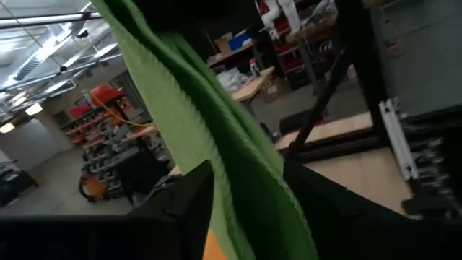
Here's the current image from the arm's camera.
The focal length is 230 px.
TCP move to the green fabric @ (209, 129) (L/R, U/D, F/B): left 2.1 cm, up 1.8 cm, forward 0.9 cm
